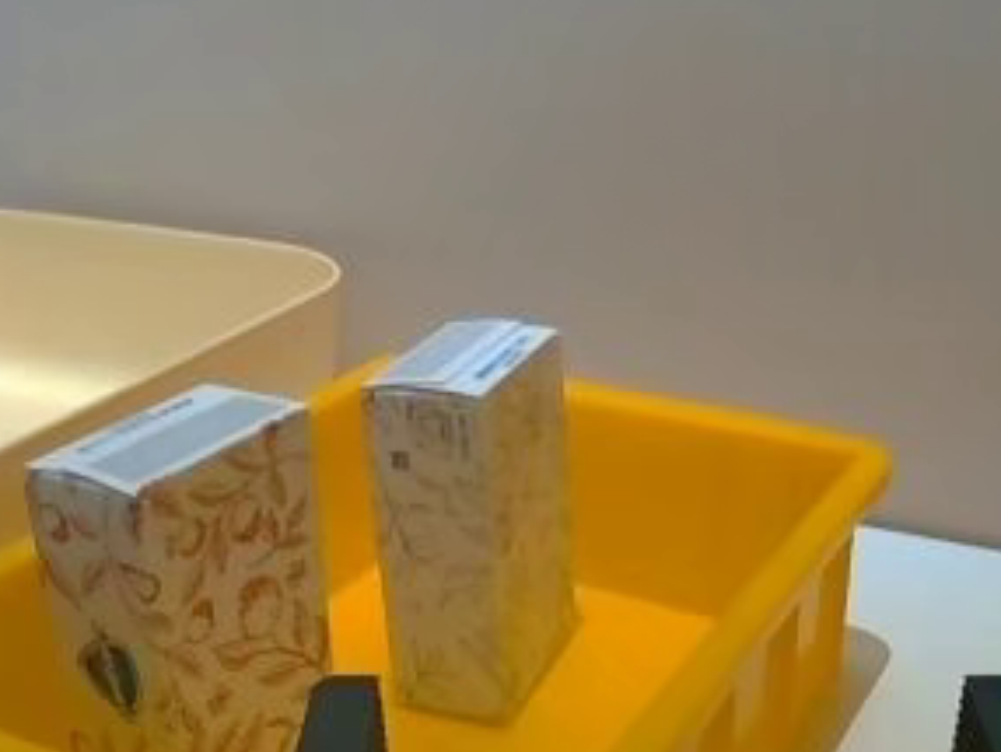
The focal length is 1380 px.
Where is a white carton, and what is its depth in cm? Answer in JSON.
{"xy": [463, 421], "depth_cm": 35.3}
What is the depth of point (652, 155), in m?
0.511
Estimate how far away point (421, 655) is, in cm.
38.6
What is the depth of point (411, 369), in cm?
36.8
